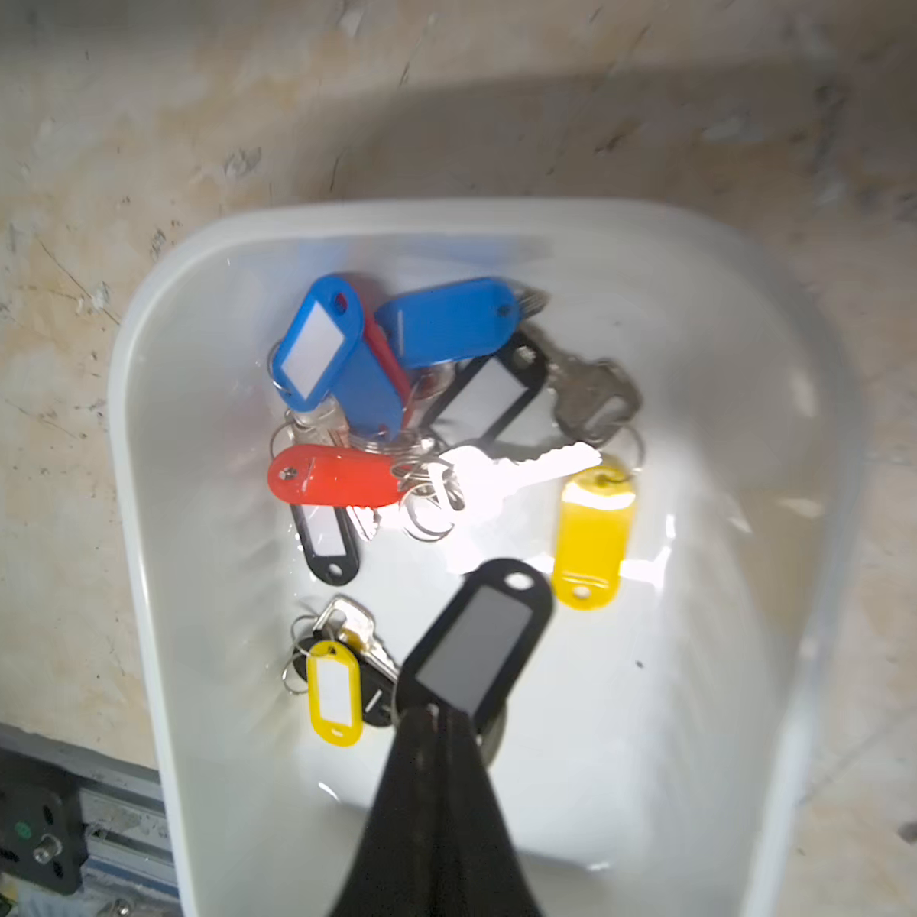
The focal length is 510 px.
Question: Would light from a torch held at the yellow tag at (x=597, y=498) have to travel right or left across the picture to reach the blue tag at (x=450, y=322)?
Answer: left

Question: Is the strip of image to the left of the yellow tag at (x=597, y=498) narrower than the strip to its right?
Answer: no

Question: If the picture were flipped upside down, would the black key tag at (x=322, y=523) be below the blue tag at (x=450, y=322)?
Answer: no

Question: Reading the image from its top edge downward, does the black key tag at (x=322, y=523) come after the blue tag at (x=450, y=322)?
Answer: yes

